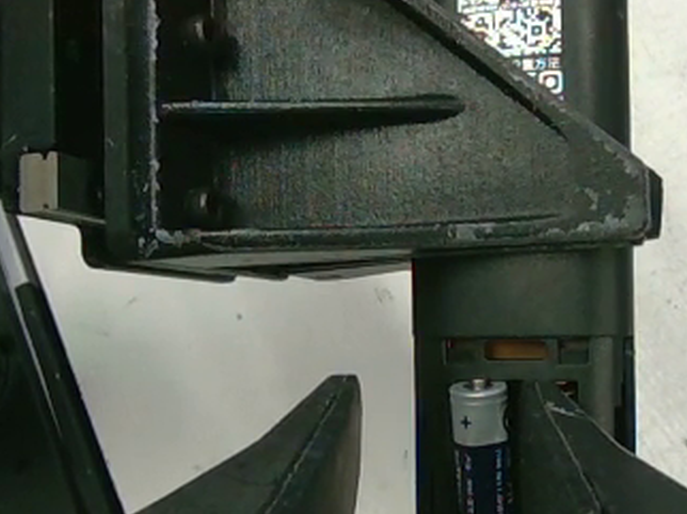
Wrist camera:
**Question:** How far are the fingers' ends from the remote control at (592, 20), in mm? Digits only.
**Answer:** 72

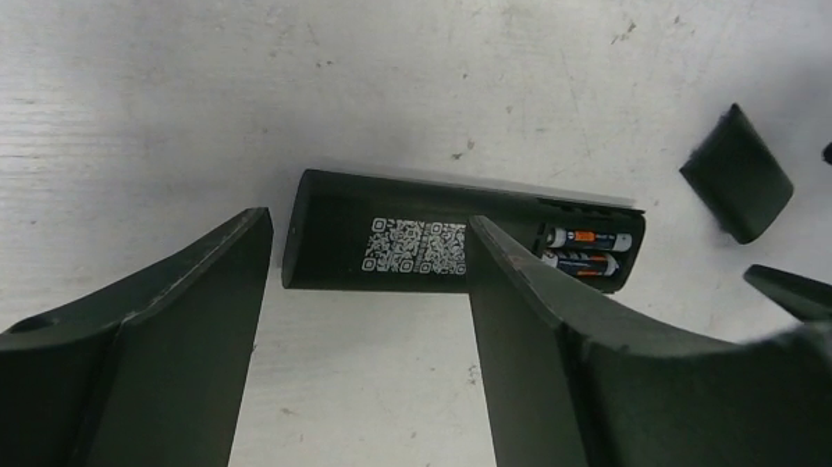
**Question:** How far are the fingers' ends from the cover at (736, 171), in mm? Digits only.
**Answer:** 192

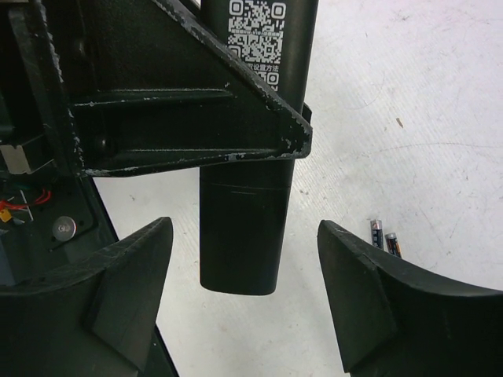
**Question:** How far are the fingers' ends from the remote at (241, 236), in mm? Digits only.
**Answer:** 9

